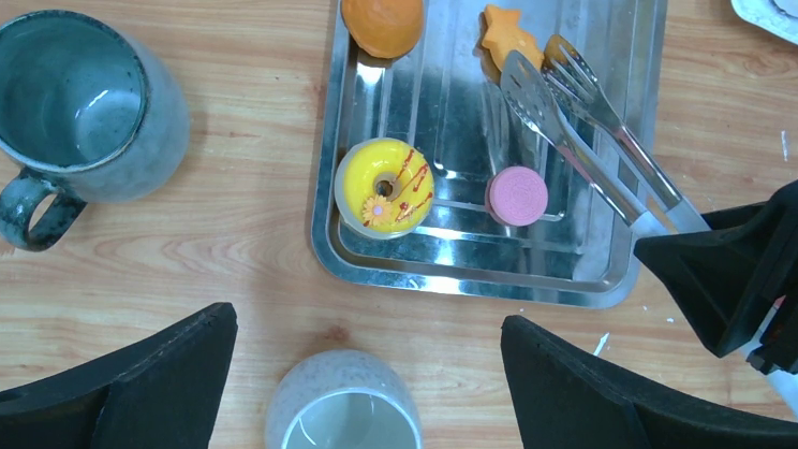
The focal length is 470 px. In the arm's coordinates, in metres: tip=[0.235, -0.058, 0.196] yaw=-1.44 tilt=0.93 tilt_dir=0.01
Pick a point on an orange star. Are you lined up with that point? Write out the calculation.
Orange star: at (506, 32)
Spot straight below the gripper: (326, 299)
Gap right in the picture: about 0.126 m
Gap up in the picture: about 0.200 m
Picture right, in the arm's axes = (cos(yaw), sin(yaw)) = (cos(-1.44), sin(-1.44)) = (0.130, -0.991)
Picture up, in the arm's axes = (-sin(yaw), cos(yaw)) = (0.991, 0.130)
Move = gap right * picture right + gap up * picture up = 0.126 * (0.130, -0.991) + 0.200 * (0.991, 0.130) = (0.215, -0.099) m
Target = tip + move = (0.235, -0.058) + (0.215, -0.099) = (0.450, -0.157) m
Distance to move = sqrt(0.215^2 + (-0.099)^2) = 0.237 m
Lined up (within 0.02 m)? 0.237 >= 0.02, so no
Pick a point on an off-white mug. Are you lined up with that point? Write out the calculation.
Off-white mug: at (344, 435)
Spot straight below the gripper: (326, 299)
Gap right in the picture: about 0.015 m
Gap up in the picture: about -0.096 m
Picture right, in the arm's axes = (cos(yaw), sin(yaw)) = (cos(-1.44), sin(-1.44)) = (0.130, -0.991)
Picture up, in the arm's axes = (-sin(yaw), cos(yaw)) = (0.991, 0.130)
Move = gap right * picture right + gap up * picture up = 0.015 * (0.130, -0.991) + (-0.096) * (0.991, 0.130) = (-0.093, -0.027) m
Target = tip + move = (0.235, -0.058) + (-0.093, -0.027) = (0.142, -0.085) m
Distance to move = sqrt((-0.093)^2 + (-0.027)^2) = 0.097 m
Lined up (within 0.02 m)? 0.097 >= 0.02, so no
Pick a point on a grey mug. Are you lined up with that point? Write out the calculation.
Grey mug: at (79, 106)
Spot straight below the gripper: (326, 299)
Gap right in the picture: about -0.165 m
Gap up in the picture: about 0.122 m
Picture right, in the arm's axes = (cos(yaw), sin(yaw)) = (cos(-1.44), sin(-1.44)) = (0.130, -0.991)
Picture up, in the arm's axes = (-sin(yaw), cos(yaw)) = (0.991, 0.130)
Move = gap right * picture right + gap up * picture up = -0.165 * (0.130, -0.991) + 0.122 * (0.991, 0.130) = (0.099, 0.179) m
Target = tip + move = (0.235, -0.058) + (0.099, 0.179) = (0.334, 0.121) m
Distance to move = sqrt(0.099^2 + 0.179^2) = 0.205 m
Lined up (within 0.02 m)? 0.205 >= 0.02, so no
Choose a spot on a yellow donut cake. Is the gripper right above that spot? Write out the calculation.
Yellow donut cake: at (384, 185)
Spot straight below the gripper: (326, 299)
Gap right in the picture: about 0.034 m
Gap up in the picture: about 0.078 m
Picture right, in the arm's axes = (cos(yaw), sin(yaw)) = (cos(-1.44), sin(-1.44)) = (0.130, -0.991)
Picture up, in the arm's axes = (-sin(yaw), cos(yaw)) = (0.991, 0.130)
Move = gap right * picture right + gap up * picture up = 0.034 * (0.130, -0.991) + 0.078 * (0.991, 0.130) = (0.082, -0.024) m
Target = tip + move = (0.235, -0.058) + (0.082, -0.024) = (0.317, -0.082) m
Distance to move = sqrt(0.082^2 + (-0.024)^2) = 0.085 m
Lined up (within 0.02 m)? 0.085 >= 0.02, so no
